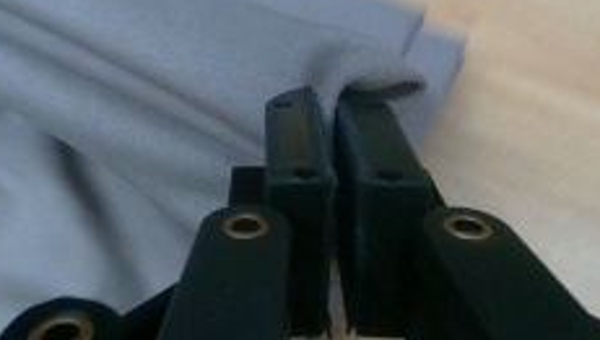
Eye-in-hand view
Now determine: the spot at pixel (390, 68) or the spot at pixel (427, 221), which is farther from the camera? The spot at pixel (390, 68)
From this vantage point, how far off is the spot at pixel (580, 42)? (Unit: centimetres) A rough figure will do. 17 centimetres
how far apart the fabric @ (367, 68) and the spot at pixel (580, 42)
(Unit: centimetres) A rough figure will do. 10 centimetres
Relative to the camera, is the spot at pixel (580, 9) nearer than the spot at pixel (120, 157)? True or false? False
